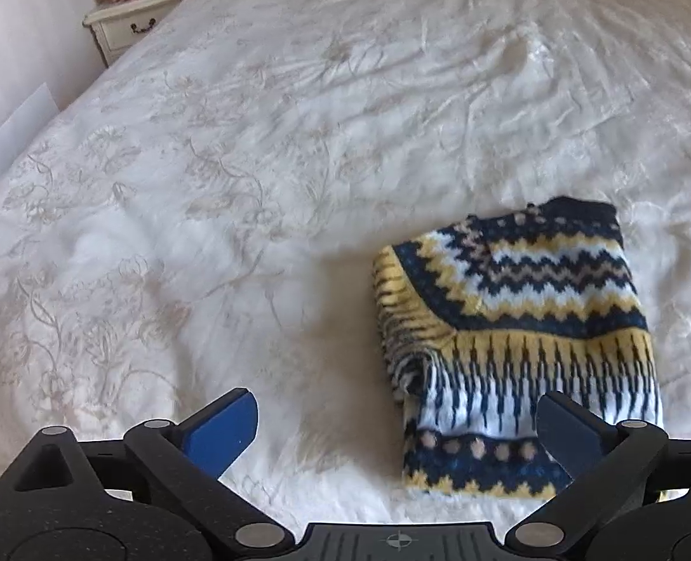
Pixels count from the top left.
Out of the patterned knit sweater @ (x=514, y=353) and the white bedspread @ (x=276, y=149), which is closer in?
The patterned knit sweater
